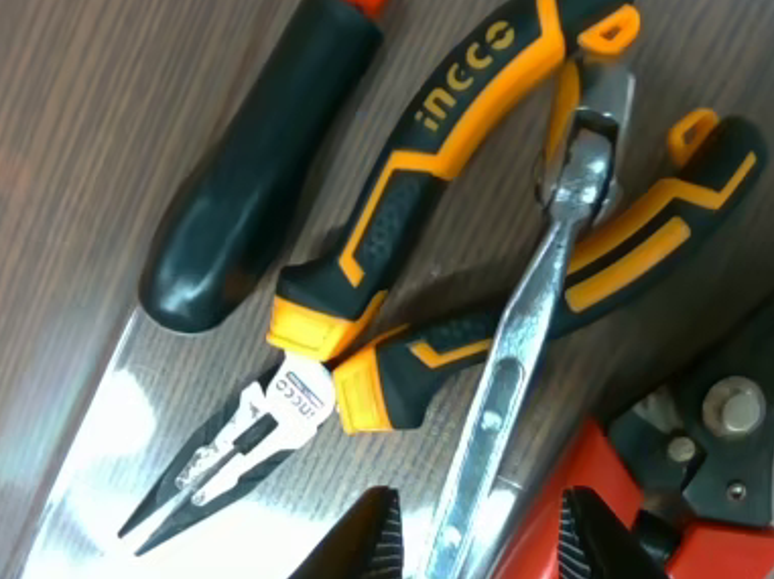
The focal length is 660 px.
how far sideways is the screwdriver near 222,234 from the tool tip
Give it in centimeters.
Answer:
5.1 left
What forward distance along the gripper's axis separates the fingertips from the screwdriver near 222,234 (centimeters)?
Answer:
4.9
Camera frame question: should the TCP go up or down to point at the screwdriver near 222,234?
Answer:
up
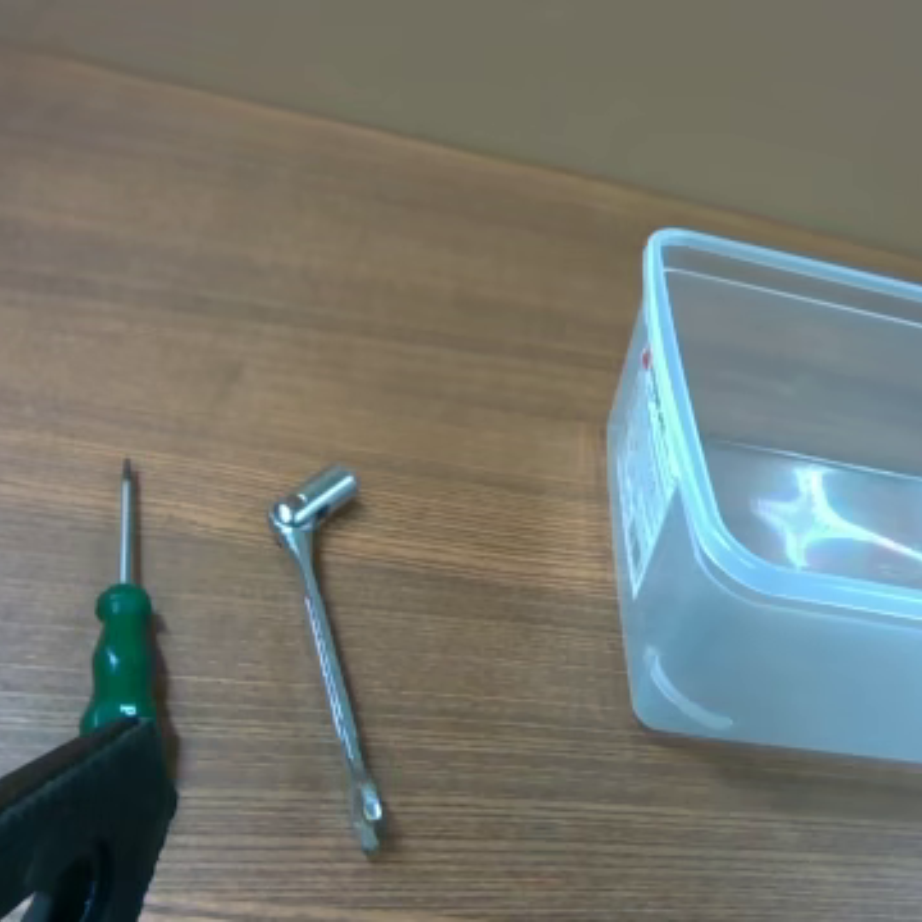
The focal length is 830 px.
how far sideways is the metal wrench from the tool tip
Give it in centimeters.
Answer:
9.5 left
What forward distance along the gripper's axis separates the fingertips from the screwdriver (centimeters)?
Answer:
11.9
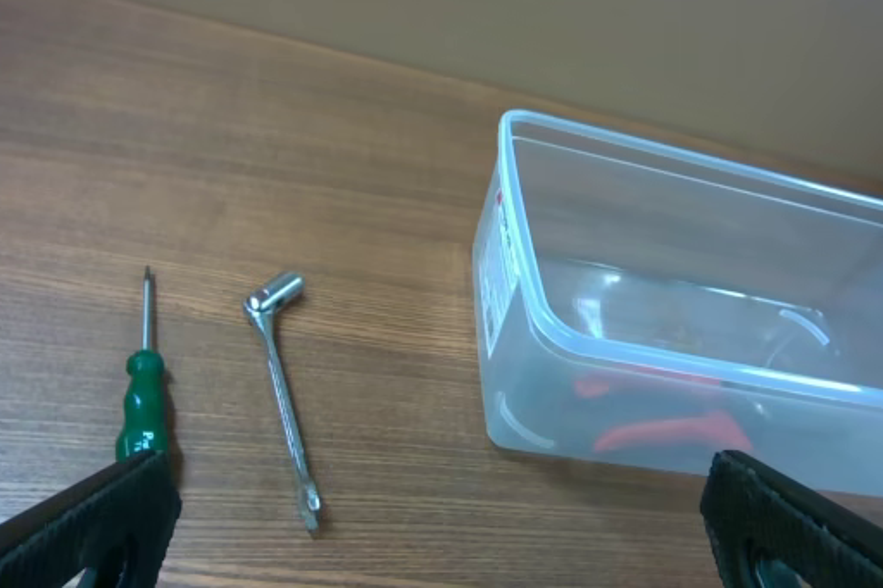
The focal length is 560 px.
how far sideways is the metal wrench from the tool tip
Give it in centimeters.
Answer:
8.8 left
What forward distance along the gripper's axis separates the fingertips from the screwdriver (centimeters)?
Answer:
10.0
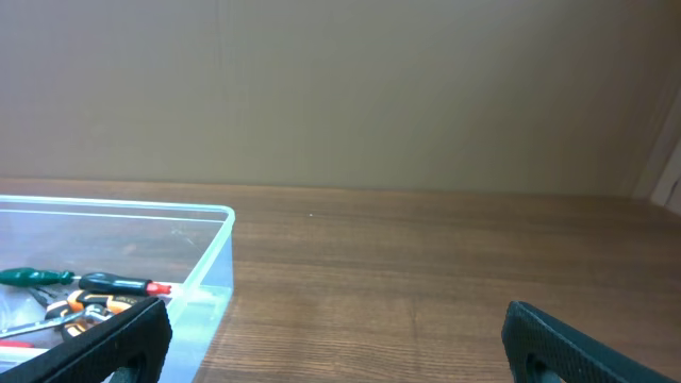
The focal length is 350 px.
how far sideways is the screwdriver near 25,277 from the tool tip
Give it in centimeters.
Answer:
33.4 left
What forward distance along the gripper's axis separates the fingertips from the container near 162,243 (centimeters)?
Answer:
23.2
